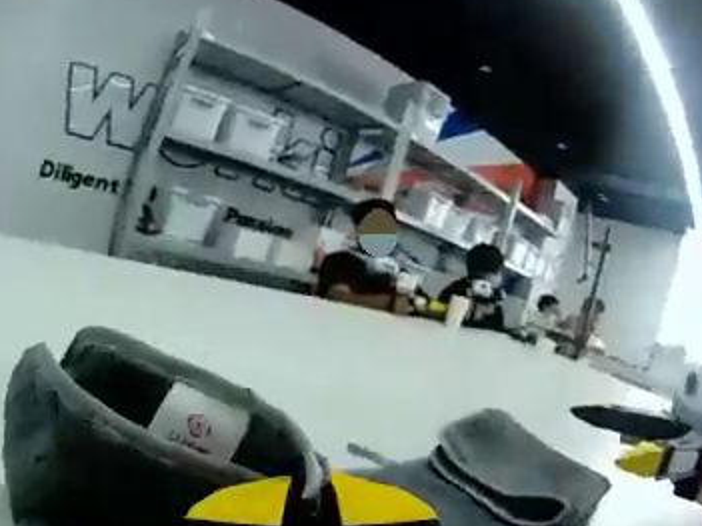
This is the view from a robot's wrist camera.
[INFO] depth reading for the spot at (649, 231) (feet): 17
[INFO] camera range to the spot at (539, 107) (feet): 12
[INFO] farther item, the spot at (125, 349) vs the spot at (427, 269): spot at (427, 269)
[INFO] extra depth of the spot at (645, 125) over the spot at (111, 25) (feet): 4
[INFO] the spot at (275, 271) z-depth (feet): 8
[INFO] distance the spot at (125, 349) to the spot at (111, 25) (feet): 9
